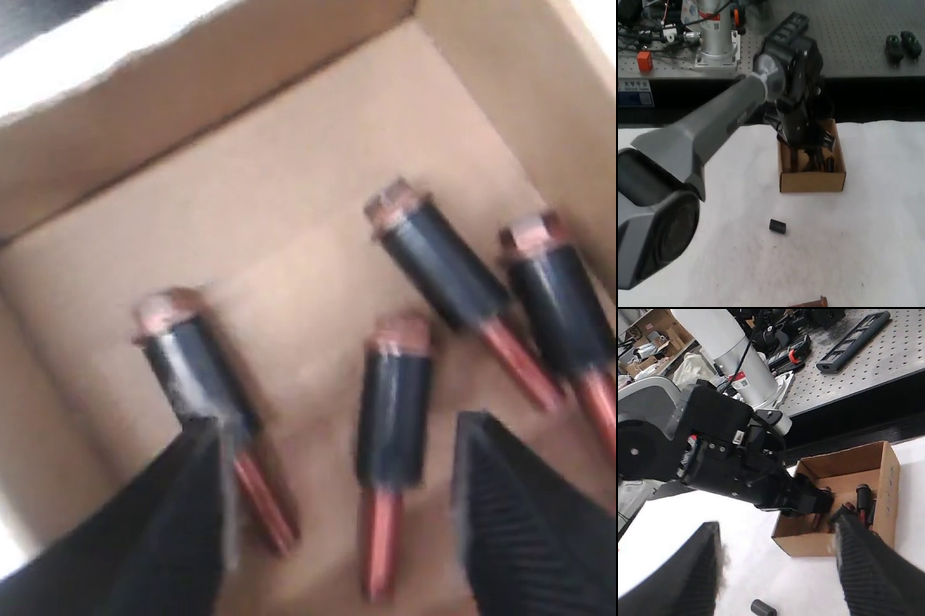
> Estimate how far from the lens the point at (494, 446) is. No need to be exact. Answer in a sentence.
The range from the camera to the point at (494, 446) is 0.10 m.
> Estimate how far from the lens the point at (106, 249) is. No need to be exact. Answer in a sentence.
The range from the camera to the point at (106, 249) is 0.19 m.
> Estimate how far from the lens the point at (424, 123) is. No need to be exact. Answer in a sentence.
The range from the camera to the point at (424, 123) is 0.19 m.
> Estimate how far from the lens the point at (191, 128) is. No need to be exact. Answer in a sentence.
The range from the camera to the point at (191, 128) is 0.18 m.
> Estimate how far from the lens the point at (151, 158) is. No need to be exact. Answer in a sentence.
The range from the camera to the point at (151, 158) is 0.19 m.
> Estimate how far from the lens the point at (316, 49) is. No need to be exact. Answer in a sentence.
The range from the camera to the point at (316, 49) is 0.18 m.
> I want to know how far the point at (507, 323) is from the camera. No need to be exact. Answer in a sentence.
The distance from the camera to the point at (507, 323) is 0.18 m.
